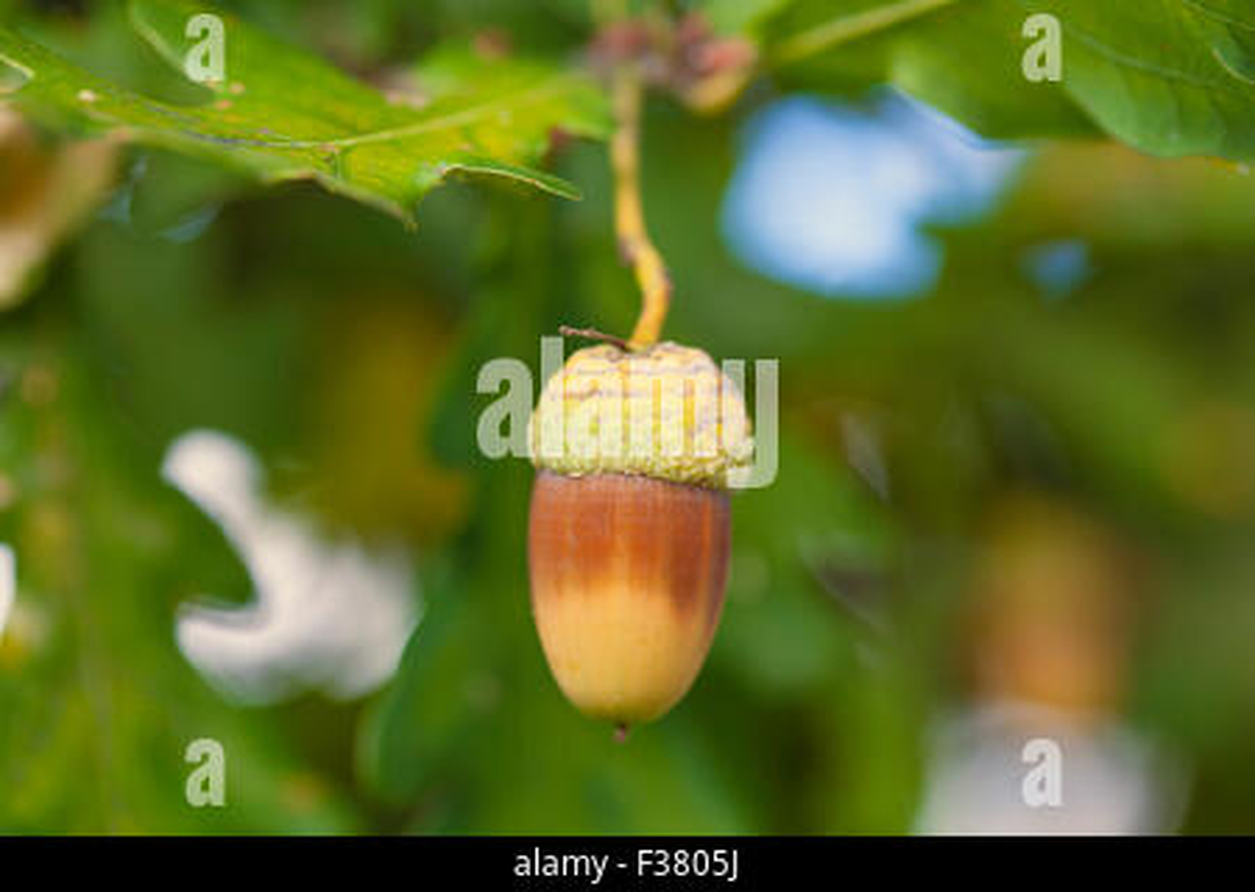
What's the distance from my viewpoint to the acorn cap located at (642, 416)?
16 cm
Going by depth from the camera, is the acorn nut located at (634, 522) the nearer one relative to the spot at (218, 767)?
yes
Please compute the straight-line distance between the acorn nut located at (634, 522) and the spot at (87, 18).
8 cm
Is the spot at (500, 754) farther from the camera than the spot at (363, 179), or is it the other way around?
the spot at (500, 754)
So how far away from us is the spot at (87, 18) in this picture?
21 cm
